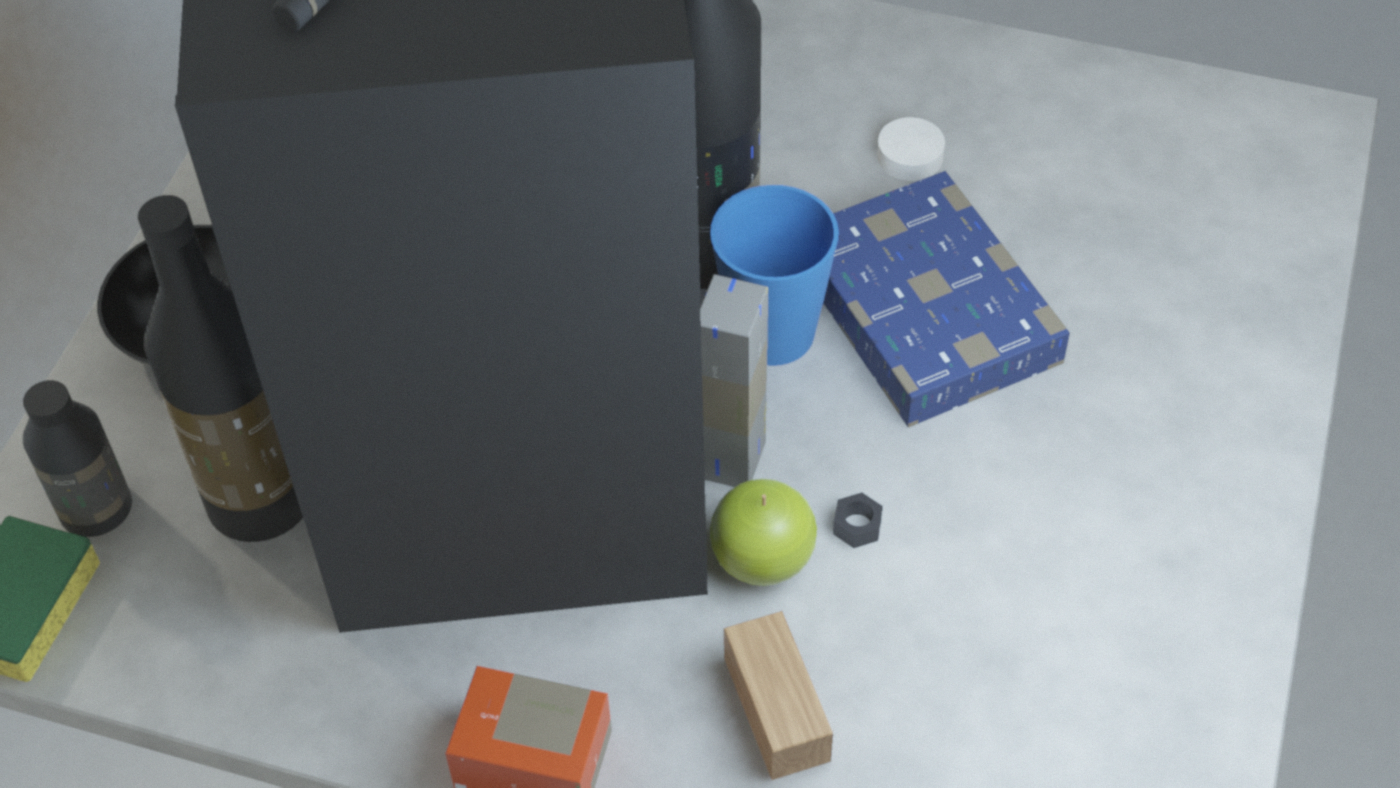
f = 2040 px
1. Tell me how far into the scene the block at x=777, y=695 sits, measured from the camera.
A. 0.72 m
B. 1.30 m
B. 1.30 m
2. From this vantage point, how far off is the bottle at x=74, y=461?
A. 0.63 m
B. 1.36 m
B. 1.36 m
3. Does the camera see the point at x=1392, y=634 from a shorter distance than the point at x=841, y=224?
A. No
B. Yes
A. No
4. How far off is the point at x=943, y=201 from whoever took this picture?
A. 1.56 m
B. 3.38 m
A. 1.56 m
